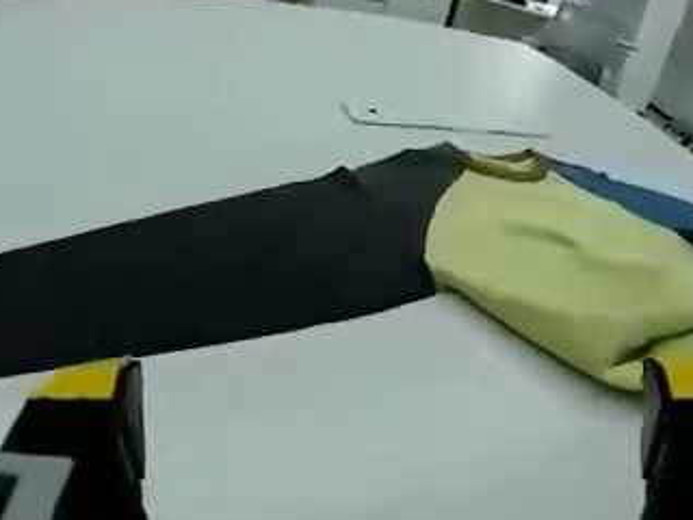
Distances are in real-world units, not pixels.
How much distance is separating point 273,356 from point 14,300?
155 millimetres

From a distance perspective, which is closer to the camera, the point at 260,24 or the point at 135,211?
the point at 135,211

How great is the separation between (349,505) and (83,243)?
0.217 meters

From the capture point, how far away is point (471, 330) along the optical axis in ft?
0.907

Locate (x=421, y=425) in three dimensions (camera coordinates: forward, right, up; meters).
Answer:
(0.220, 0.036, -0.085)

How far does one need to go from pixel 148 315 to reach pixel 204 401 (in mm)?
61

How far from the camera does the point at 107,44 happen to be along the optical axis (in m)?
0.520

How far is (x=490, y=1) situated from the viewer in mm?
2334

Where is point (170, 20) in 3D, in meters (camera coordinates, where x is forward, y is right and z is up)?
(0.652, -0.309, 0.386)

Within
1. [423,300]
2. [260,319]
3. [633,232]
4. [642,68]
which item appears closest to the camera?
[260,319]

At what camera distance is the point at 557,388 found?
248 mm

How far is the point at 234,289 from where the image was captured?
0.265 meters

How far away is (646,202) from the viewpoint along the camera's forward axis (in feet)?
1.557

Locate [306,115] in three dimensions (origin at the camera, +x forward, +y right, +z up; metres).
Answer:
(0.464, -0.044, 0.151)

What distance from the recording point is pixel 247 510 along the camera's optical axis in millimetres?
171

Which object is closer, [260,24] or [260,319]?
[260,319]

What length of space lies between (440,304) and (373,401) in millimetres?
91

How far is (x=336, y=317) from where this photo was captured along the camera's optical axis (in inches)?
10.46

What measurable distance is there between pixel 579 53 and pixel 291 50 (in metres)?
2.565

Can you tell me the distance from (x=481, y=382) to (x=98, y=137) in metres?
0.356

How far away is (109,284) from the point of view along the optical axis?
0.795 feet

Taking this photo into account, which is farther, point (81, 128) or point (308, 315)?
point (81, 128)

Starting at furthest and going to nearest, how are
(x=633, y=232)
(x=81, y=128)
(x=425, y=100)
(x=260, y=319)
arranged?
1. (x=425, y=100)
2. (x=633, y=232)
3. (x=81, y=128)
4. (x=260, y=319)
